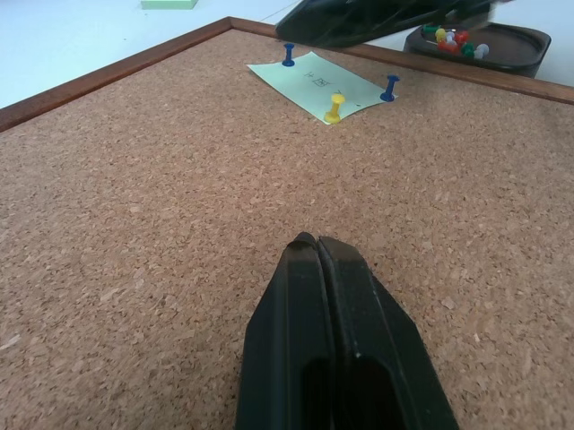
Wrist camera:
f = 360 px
Operator: What's the range from the camera to the spot at (535, 38)? Tell me briefly.
Robot: 251 millimeters.
Operator: Find the depth of the spot at (82, 202). Tell me briefly.
Robot: Roughly 132 millimeters.
Operator: Give me the range from the camera to the spot at (155, 184). Tell me briefly.
Robot: Its depth is about 139 millimeters.
Operator: How much distance separates the camera from the spot at (439, 34)? Tell me briefly.
Robot: It's roughly 255 millimeters from the lens.
Operator: How far back from the lens is the spot at (352, 38)? Tell me briefly.
Robot: It's 185 millimeters away.
Operator: From this vantage point, how far off is the spot at (491, 150)? Tell me briefly.
Robot: 156 millimeters, roughly.
